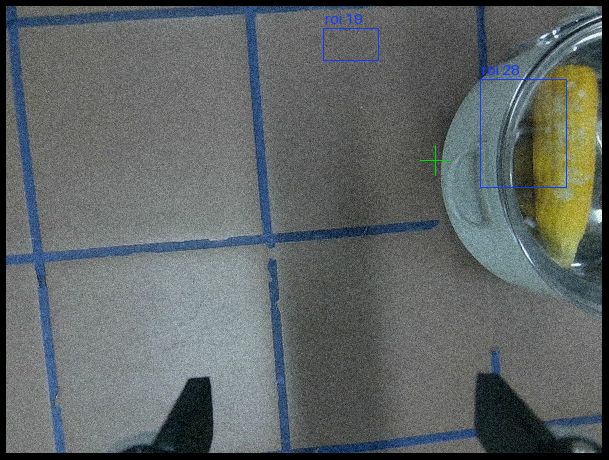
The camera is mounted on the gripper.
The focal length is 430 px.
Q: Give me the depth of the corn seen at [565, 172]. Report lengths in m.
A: 0.38 m
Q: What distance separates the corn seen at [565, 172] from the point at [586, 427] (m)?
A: 0.31 m
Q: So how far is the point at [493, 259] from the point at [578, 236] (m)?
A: 0.08 m
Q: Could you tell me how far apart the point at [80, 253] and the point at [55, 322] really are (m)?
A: 0.08 m
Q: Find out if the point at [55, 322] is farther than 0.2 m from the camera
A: Yes
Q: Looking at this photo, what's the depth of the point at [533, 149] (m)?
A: 0.40 m
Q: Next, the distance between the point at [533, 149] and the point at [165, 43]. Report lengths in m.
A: 0.38 m
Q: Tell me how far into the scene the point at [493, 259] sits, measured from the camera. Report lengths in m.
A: 0.39 m
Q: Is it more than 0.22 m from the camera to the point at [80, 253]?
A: Yes
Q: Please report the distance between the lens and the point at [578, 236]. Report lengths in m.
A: 0.39 m
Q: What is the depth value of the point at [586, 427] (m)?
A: 0.49 m
